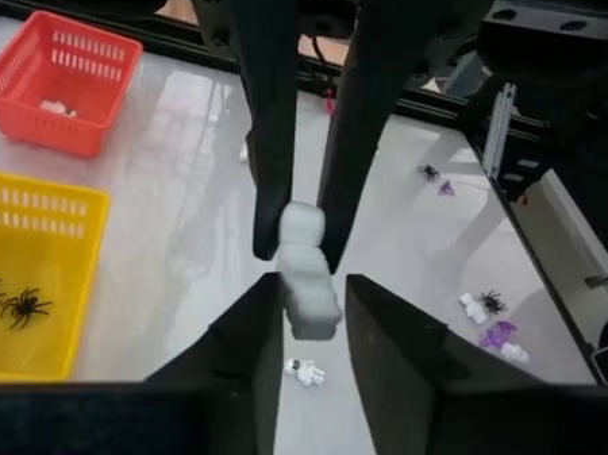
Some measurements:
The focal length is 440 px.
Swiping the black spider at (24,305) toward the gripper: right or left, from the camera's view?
Right.

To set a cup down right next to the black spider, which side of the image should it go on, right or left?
Left.

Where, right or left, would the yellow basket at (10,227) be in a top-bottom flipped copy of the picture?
Left.

